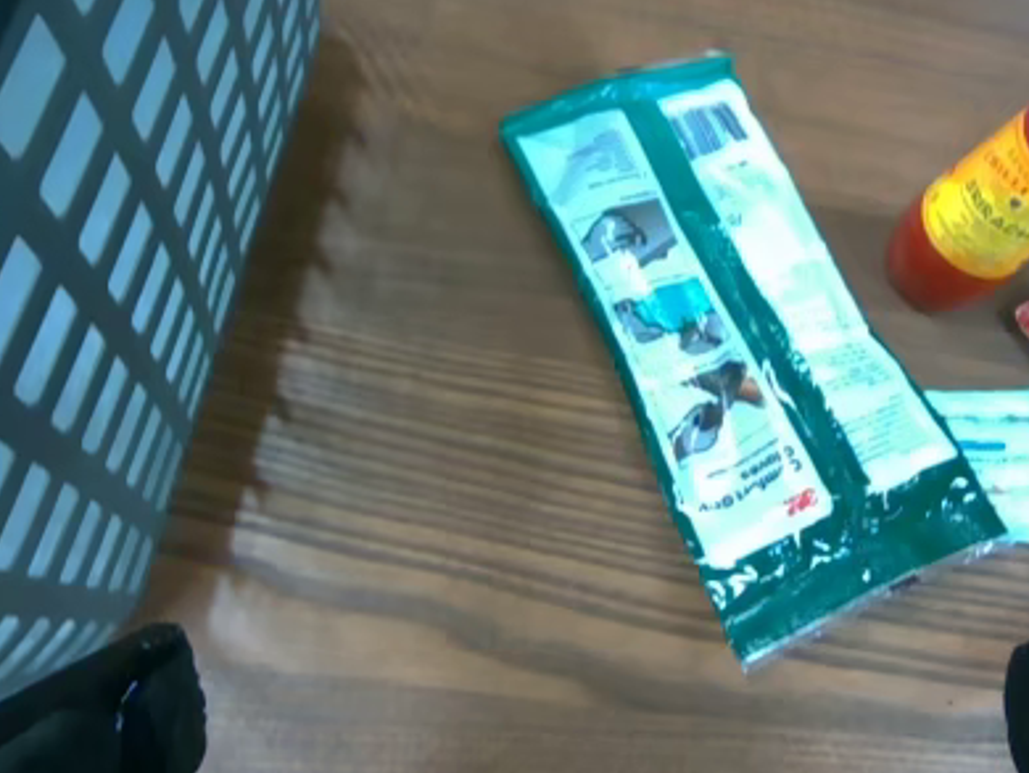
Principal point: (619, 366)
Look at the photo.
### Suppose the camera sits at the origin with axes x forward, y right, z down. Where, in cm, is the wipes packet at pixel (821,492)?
37.7, 8.9, 5.6

